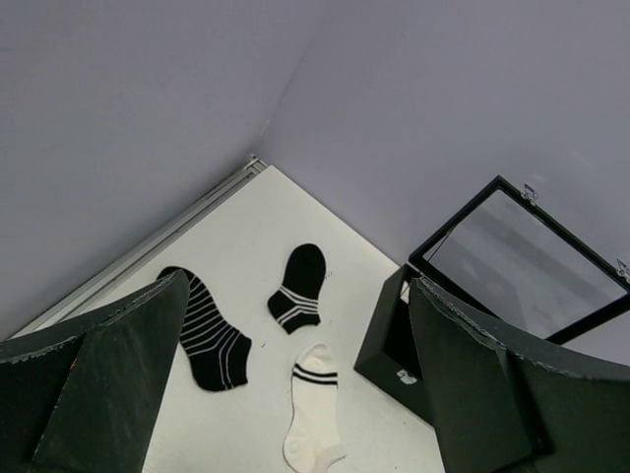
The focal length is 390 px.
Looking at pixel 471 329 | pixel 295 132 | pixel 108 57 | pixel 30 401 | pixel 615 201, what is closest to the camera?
pixel 30 401

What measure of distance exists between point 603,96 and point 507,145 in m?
0.149

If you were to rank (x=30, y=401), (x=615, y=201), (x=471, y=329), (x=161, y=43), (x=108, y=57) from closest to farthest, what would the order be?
(x=30, y=401)
(x=471, y=329)
(x=108, y=57)
(x=161, y=43)
(x=615, y=201)

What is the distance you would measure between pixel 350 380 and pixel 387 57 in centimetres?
56.6

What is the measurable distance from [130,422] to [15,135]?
0.282 m

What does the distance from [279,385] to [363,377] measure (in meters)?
0.163

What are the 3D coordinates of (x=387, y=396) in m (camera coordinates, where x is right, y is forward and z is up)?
(0.127, 0.663, -0.272)

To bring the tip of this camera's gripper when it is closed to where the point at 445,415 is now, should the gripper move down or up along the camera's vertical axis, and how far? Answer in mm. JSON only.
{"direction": "down", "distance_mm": 33}

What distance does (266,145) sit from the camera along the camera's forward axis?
2.887ft

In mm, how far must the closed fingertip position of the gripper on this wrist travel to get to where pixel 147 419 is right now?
67

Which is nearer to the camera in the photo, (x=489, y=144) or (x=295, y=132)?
(x=489, y=144)

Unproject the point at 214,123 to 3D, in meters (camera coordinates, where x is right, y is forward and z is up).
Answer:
(-0.152, 0.586, 0.176)

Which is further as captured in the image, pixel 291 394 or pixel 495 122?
pixel 495 122

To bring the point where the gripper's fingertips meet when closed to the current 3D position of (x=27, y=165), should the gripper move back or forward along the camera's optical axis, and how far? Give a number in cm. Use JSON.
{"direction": "forward", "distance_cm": 16.6}

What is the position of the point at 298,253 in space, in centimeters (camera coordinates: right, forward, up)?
(-2.9, 75.3, -2.9)

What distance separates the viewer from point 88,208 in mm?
439

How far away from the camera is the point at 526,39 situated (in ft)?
1.939

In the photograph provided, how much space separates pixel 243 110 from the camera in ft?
2.158

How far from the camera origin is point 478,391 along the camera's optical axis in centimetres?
8.8

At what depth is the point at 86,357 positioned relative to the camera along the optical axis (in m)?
0.083

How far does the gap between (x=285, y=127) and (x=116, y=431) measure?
794 mm

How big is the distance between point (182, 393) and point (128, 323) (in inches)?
18.02

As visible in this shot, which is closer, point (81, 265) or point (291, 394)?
point (81, 265)

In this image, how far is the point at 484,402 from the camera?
0.278ft

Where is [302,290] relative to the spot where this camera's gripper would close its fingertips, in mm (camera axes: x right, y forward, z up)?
(-14, 558, -76)

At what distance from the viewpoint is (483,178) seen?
0.726 m

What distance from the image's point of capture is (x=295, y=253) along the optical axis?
0.750 metres
